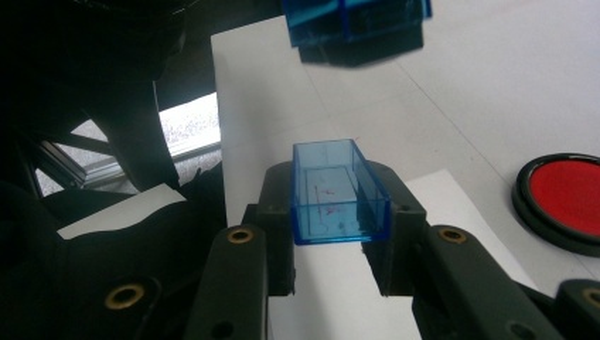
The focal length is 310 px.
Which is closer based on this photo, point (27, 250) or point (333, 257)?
point (333, 257)

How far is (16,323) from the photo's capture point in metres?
0.193

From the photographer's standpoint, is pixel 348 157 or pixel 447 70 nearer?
pixel 348 157

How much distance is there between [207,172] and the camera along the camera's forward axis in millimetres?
372

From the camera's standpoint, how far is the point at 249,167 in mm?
270

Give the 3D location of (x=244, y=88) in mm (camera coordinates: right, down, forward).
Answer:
(-63, -92, 352)

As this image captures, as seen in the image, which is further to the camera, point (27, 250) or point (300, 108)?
point (300, 108)

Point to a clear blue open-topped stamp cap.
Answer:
(340, 194)

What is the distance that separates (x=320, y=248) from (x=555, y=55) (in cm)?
28.7

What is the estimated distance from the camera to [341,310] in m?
0.180

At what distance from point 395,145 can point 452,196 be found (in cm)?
6.2

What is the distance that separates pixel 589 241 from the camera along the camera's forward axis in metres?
0.167

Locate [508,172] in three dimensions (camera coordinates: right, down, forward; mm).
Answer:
(149, 2, 217)

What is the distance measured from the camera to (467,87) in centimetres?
28.1

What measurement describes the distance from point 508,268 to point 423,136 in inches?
4.55

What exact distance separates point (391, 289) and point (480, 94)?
0.839ft

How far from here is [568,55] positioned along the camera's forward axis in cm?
28.2

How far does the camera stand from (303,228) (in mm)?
80
